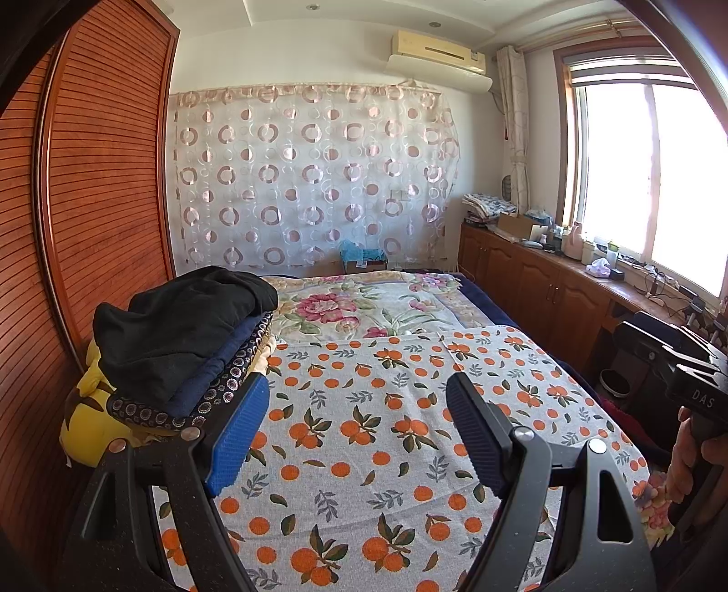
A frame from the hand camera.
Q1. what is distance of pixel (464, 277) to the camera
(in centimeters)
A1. 152.7 cm.

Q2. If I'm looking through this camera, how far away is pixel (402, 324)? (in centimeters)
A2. 105.9 cm.

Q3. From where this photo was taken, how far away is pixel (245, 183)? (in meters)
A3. 1.714 m.

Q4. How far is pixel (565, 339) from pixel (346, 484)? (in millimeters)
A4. 1434 mm.

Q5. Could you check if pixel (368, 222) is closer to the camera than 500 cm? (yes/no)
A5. Yes.

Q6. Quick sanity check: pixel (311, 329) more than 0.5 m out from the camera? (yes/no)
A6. Yes.

